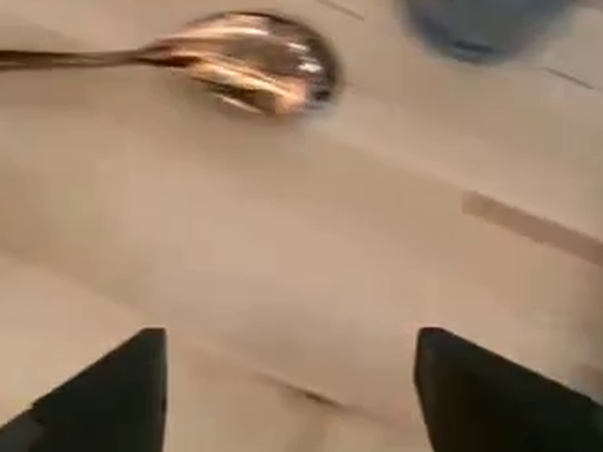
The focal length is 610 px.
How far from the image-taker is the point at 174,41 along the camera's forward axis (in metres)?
0.235

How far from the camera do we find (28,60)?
22.9 centimetres

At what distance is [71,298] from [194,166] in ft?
0.218

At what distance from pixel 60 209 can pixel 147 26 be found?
0.080 meters

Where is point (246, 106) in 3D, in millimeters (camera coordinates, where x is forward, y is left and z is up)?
(232, 21, 45)

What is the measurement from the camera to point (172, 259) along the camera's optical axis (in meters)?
0.217

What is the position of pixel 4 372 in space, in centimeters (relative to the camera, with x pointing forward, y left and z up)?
(20.3, 10.6, -5.2)

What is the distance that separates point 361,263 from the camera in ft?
0.725

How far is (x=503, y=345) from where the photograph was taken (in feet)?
0.715

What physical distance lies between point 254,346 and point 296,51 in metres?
0.114

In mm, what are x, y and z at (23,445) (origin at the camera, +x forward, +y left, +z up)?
(59, 29, -23)

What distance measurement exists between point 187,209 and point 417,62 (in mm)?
105

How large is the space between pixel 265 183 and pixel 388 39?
0.075 metres

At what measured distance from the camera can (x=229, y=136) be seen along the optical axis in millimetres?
229

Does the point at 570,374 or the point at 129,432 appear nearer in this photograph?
the point at 129,432

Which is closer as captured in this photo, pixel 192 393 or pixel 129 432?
pixel 129 432

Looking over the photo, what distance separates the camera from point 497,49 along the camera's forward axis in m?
0.237

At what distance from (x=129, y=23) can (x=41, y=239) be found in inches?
3.62

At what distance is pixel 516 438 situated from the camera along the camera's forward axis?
0.077 metres

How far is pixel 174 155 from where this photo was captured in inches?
8.88

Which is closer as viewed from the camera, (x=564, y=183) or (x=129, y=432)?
(x=129, y=432)
